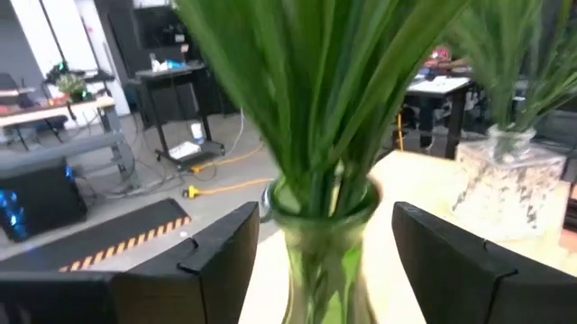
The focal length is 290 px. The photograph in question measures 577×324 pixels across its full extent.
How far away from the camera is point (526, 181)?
0.224 metres

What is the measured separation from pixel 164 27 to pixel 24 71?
1.530m

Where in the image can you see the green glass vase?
(321,238)

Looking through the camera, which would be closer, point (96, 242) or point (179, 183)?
point (96, 242)

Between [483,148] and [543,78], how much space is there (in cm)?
6.6

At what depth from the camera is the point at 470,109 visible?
106.27 inches

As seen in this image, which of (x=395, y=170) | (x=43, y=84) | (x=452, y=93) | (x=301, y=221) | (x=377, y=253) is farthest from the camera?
(x=43, y=84)

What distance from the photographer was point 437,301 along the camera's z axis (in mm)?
77

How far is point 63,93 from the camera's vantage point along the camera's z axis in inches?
98.29

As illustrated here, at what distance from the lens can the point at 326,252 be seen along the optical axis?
0.102 m

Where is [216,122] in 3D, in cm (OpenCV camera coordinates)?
(-114.8, -65.1, 451.1)

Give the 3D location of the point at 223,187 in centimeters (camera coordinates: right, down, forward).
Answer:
(-64.0, 21.5, 275.1)

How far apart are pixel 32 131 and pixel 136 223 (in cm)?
154.3

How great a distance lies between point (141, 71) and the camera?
2.903m

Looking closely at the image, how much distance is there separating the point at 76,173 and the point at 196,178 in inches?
41.46

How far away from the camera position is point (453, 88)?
165.0cm

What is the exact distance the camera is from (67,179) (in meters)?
2.292

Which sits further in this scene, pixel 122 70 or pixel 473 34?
pixel 122 70
